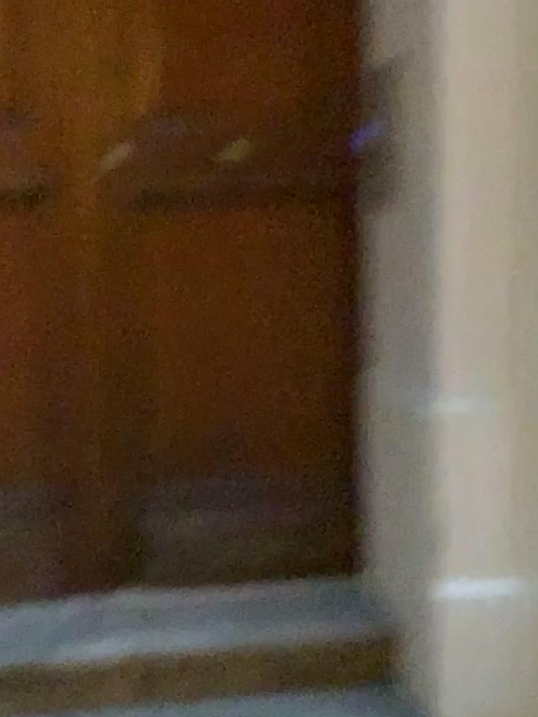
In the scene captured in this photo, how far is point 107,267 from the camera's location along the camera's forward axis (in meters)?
3.35

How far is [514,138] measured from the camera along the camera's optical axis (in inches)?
116

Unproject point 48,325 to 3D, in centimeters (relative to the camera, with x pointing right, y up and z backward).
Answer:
(-53, 8, -334)

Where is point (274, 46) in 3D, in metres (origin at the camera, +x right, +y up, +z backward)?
(0.01, 0.76, -3.37)

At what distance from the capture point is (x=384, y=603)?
3370 millimetres

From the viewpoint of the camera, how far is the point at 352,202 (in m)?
3.45

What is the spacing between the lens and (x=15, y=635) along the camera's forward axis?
319 cm

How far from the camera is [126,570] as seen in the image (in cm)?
346

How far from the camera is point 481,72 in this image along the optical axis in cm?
291

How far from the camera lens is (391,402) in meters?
3.29

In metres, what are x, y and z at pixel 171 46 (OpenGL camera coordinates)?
(-0.23, 0.74, -3.32)

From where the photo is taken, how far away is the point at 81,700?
3163 millimetres
